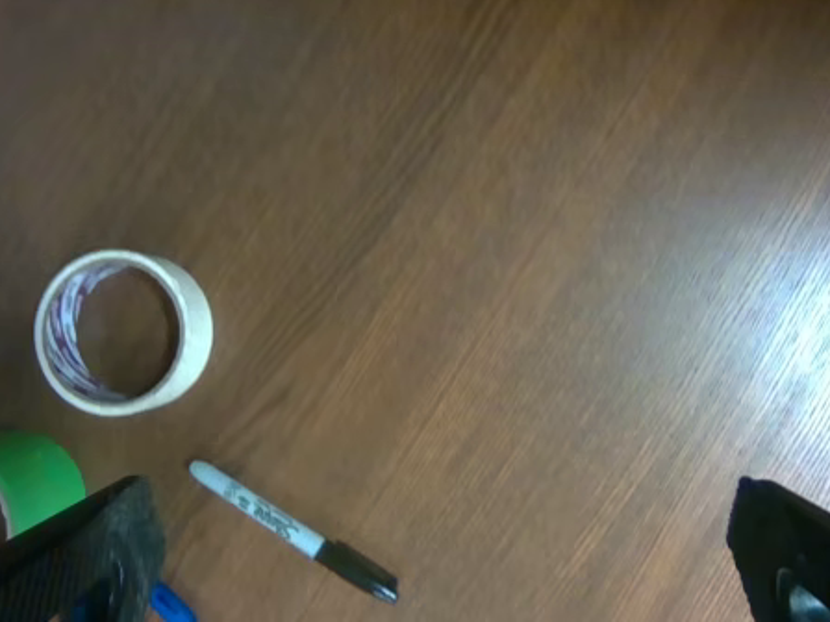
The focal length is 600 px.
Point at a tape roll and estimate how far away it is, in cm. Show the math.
Position in the image: (88, 393)
Opposite edges: (36, 333), (212, 333)
Span in the image = 212 − 36 = 176 px
True span ≈ 9.5 cm
Depth = focal length × true span ÷ span in the image = 600 × 9.5 ÷ 176 = 32.4 cm
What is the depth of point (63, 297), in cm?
33.3
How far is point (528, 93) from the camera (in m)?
0.340
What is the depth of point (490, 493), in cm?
33.3
